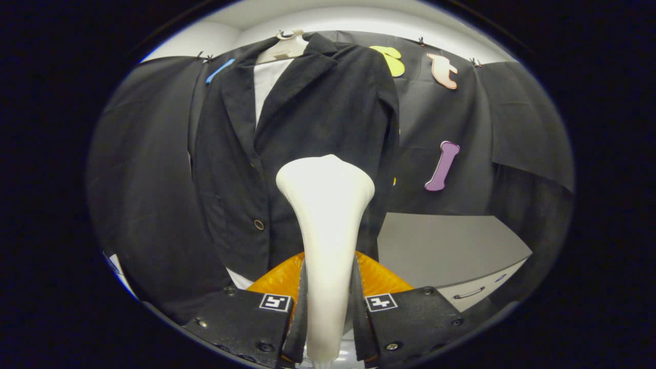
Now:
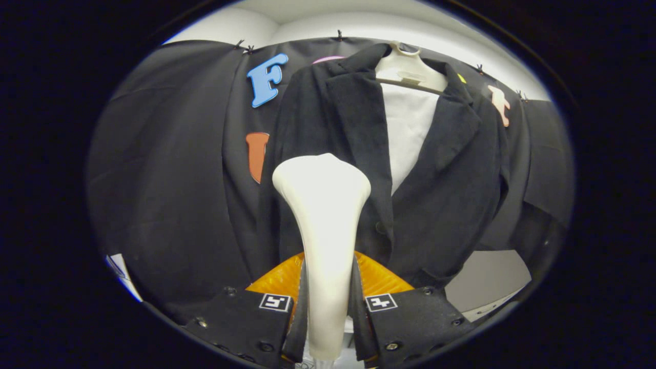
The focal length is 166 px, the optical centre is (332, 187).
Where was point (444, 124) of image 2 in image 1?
[288, 74]
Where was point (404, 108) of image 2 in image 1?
[267, 75]
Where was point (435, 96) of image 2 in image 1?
[292, 59]
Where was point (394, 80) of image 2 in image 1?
[268, 60]
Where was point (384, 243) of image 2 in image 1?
[255, 173]
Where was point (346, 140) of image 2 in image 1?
[227, 107]
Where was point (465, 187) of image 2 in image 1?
[321, 114]
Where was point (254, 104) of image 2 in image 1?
hidden
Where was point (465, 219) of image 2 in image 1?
[330, 142]
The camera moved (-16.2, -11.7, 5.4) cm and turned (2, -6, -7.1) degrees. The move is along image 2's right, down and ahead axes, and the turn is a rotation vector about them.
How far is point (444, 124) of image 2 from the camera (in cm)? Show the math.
Match in image 1: (288, 74)
Lens distortion: too large to triangulate
Estimated depth ≈ 15.4 cm
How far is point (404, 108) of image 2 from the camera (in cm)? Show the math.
Match in image 1: (267, 75)
Lens distortion: too large to triangulate
Estimated depth ≈ 17.9 cm
